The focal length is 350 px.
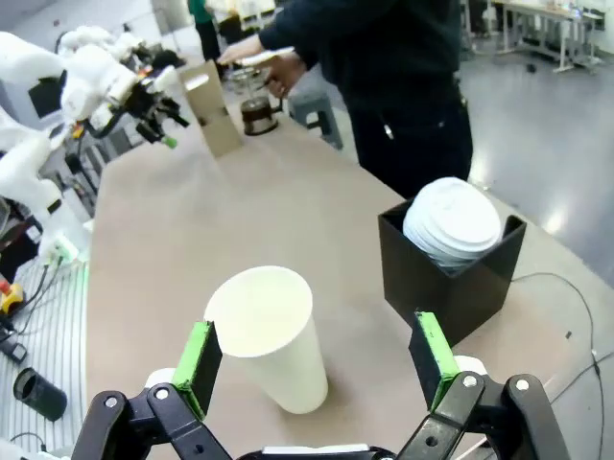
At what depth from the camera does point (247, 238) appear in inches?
23.44

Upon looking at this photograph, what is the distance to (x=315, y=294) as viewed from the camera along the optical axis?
0.474m

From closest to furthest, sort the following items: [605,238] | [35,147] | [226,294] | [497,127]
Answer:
[226,294] < [35,147] < [605,238] < [497,127]

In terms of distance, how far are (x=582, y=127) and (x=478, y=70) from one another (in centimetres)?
163.9

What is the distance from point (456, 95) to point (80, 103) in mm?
817

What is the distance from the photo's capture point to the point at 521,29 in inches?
155.04

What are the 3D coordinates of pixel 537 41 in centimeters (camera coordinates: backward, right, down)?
(-375.7, 339.9, -289.2)

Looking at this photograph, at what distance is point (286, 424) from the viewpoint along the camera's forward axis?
344 mm

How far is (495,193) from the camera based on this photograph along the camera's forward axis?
184.0 cm

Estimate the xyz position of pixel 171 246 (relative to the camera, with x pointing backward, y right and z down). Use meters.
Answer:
(-0.628, -0.257, 0.018)

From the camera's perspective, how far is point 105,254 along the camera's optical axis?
26.23 inches

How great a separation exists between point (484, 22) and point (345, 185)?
604.6 cm

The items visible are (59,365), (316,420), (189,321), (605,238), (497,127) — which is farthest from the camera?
(497,127)

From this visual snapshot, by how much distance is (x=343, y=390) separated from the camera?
0.362 meters

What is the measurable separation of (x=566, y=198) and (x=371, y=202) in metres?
1.785

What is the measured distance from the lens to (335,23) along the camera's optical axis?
533 mm

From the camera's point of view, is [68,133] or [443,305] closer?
[443,305]

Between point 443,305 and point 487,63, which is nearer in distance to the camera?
point 443,305

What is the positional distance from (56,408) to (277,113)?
0.970 meters

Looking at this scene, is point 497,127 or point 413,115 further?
point 497,127

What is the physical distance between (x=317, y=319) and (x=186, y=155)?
68.7 cm

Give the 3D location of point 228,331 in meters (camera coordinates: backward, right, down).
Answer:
(-0.295, -0.069, 0.082)

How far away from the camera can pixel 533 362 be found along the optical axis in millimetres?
323
